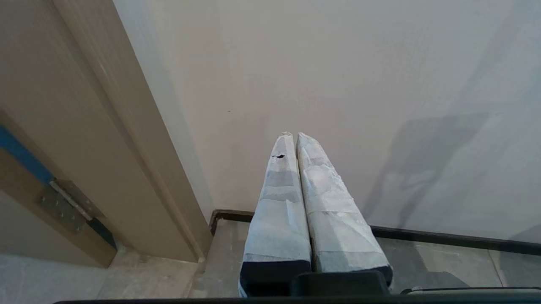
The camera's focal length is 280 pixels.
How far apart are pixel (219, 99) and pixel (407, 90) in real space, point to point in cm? about 34.8 centimetres
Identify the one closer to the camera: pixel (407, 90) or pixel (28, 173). pixel (407, 90)
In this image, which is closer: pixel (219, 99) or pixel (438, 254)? pixel (219, 99)
